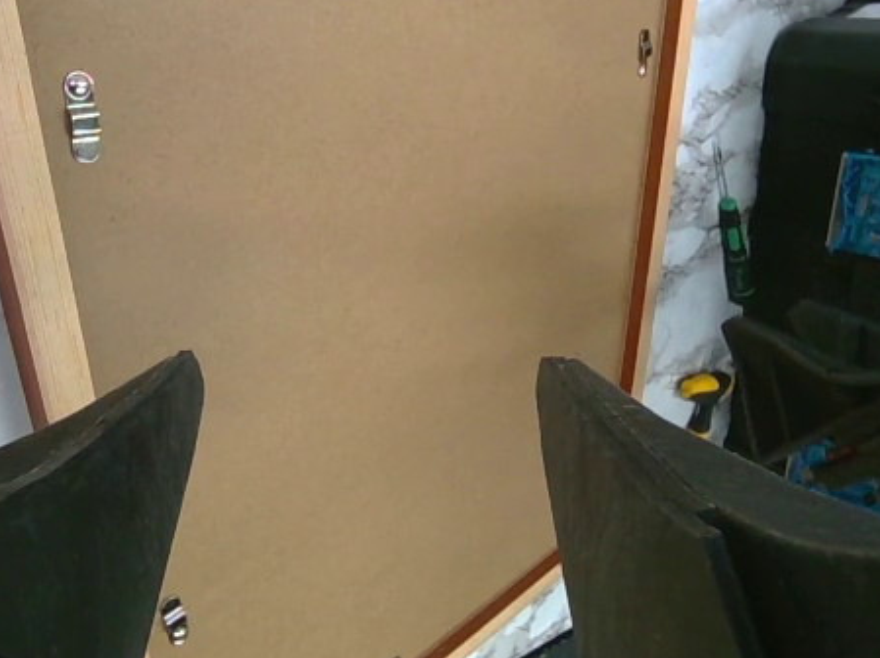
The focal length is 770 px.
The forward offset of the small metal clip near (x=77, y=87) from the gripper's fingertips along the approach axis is 8.6 cm.
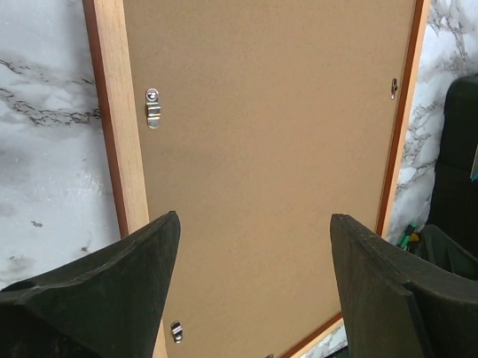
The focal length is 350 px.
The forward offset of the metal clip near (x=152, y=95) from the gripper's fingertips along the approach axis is 9.1 cm.
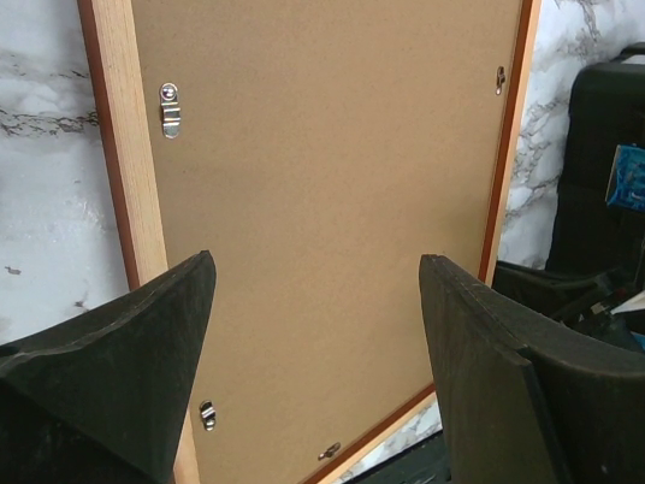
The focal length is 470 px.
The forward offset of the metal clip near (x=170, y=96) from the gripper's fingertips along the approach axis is 8.9 cm.
